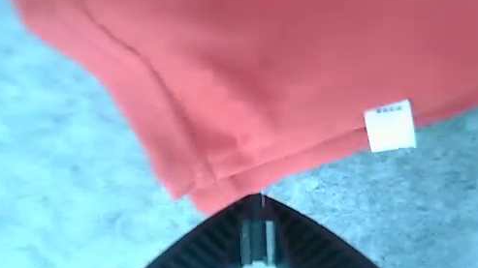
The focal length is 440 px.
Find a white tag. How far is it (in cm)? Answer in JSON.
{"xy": [389, 127], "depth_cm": 16.0}
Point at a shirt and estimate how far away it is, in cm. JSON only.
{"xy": [319, 17], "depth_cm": 14.0}
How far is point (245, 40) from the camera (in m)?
0.142
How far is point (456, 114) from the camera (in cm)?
16.6
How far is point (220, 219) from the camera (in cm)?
11.6
